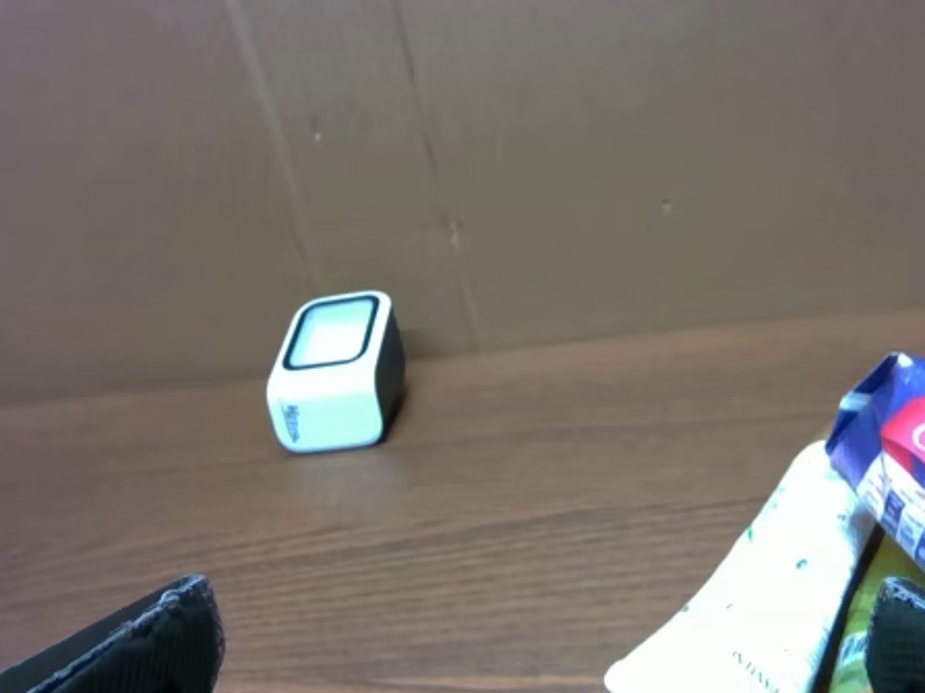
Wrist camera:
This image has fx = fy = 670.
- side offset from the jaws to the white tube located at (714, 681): Right by 6.3 cm.
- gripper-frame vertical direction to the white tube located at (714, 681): Down.
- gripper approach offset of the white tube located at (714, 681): 10.2 cm.
